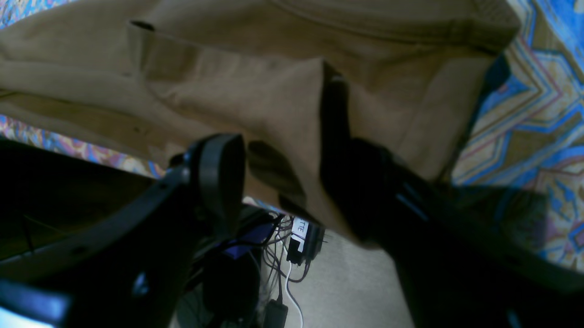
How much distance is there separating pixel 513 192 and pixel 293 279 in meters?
0.970

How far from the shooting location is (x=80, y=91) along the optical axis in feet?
0.582

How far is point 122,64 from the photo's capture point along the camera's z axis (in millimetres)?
169

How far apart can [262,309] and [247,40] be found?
108.4 centimetres

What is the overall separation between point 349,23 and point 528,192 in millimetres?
121

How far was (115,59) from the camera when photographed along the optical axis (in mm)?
171

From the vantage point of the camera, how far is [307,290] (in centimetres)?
99.5

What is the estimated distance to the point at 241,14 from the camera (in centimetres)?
13.6

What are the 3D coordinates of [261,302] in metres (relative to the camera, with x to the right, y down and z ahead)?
(-0.122, 0.551, 0.995)

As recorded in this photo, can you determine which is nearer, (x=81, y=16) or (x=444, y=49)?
(x=444, y=49)

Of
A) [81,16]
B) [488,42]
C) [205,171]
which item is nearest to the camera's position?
[205,171]

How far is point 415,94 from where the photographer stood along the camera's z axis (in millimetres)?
118

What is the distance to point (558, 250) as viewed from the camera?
0.122m

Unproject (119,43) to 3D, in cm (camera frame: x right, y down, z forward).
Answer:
(-11.8, -8.3, 17.0)

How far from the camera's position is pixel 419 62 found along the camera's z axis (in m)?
0.116

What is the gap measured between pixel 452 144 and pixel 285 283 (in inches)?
39.14

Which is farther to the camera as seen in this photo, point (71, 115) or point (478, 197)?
point (71, 115)

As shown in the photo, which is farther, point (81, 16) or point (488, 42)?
point (81, 16)

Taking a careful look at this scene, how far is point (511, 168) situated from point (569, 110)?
0.034 metres

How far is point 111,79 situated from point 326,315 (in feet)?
3.532

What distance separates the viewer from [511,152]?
122mm

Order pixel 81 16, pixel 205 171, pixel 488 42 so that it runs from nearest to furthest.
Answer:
pixel 205 171, pixel 488 42, pixel 81 16

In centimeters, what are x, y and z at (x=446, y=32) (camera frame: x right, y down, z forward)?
(6.7, -5.8, 10.8)
